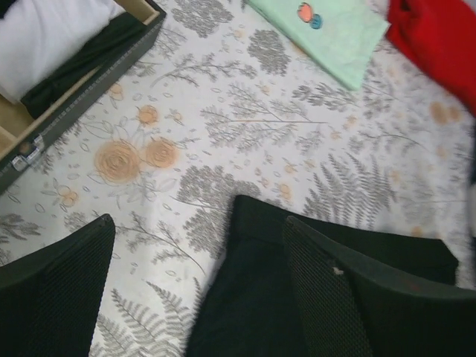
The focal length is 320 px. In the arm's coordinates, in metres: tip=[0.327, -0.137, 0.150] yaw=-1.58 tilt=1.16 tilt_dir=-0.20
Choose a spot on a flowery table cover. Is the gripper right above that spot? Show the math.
Flowery table cover: at (225, 119)
Where the gripper would land: (136, 241)
Error right in the image ~ 0.088 m
Error up in the image ~ 0.129 m
Image right, in the arm's axes = (cos(yaw), sin(yaw)) = (cos(-1.58), sin(-1.58)) = (-0.009, -1.000)
Image up, in the arm's axes = (-sin(yaw), cos(yaw)) = (1.000, -0.009)
Move = error right * image right + error up * image up = 0.088 * (-0.009, -1.000) + 0.129 * (1.000, -0.009) = (0.128, -0.089) m
New position = tip + move = (0.327, -0.137) + (0.128, -0.089) = (0.455, -0.226) m
Distance to move = sqrt(0.128**2 + (-0.089)**2) = 0.156 m
Lined up (within 0.02 m)? 0.156 >= 0.02, so no
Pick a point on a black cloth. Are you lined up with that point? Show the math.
Black cloth: at (105, 47)
Where the gripper would land: (136, 241)
Error right in the image ~ -0.044 m
Error up in the image ~ 0.136 m
Image right, in the arm's axes = (cos(yaw), sin(yaw)) = (cos(-1.58), sin(-1.58)) = (-0.009, -1.000)
Image up, in the arm's axes = (-sin(yaw), cos(yaw)) = (1.000, -0.009)
Move = error right * image right + error up * image up = -0.044 * (-0.009, -1.000) + 0.136 * (1.000, -0.009) = (0.136, 0.043) m
New position = tip + move = (0.327, -0.137) + (0.136, 0.043) = (0.463, -0.094) m
Distance to move = sqrt(0.136**2 + 0.043**2) = 0.143 m
Lined up (within 0.02 m)? 0.143 >= 0.02, so no
